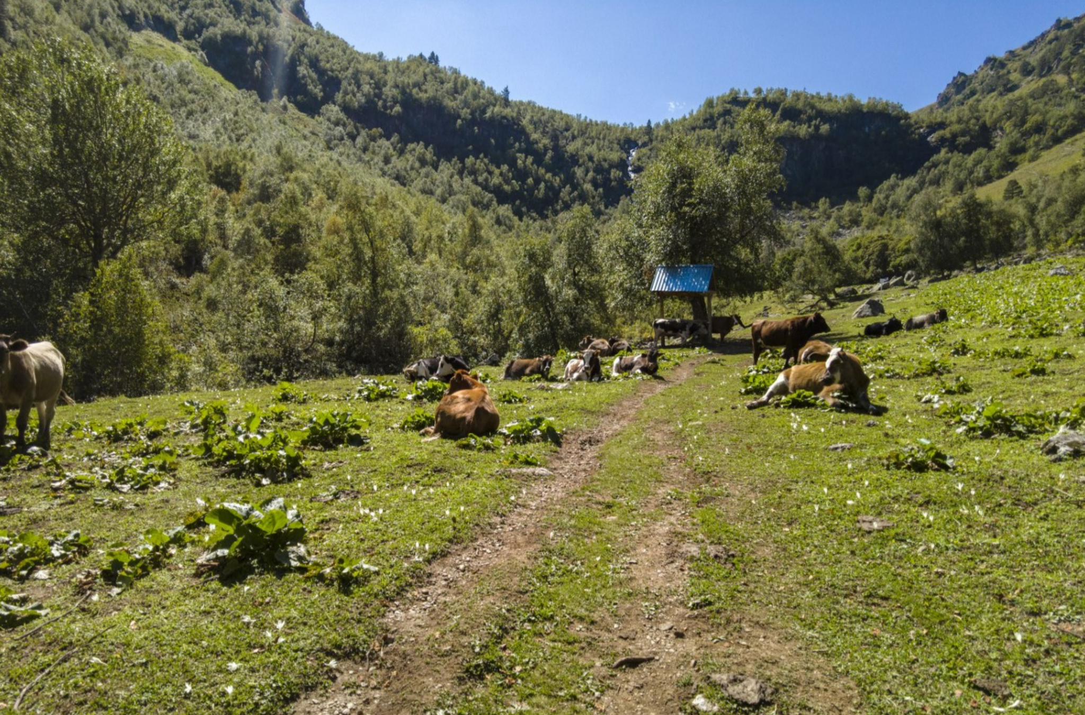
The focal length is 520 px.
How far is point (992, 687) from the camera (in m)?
4.48
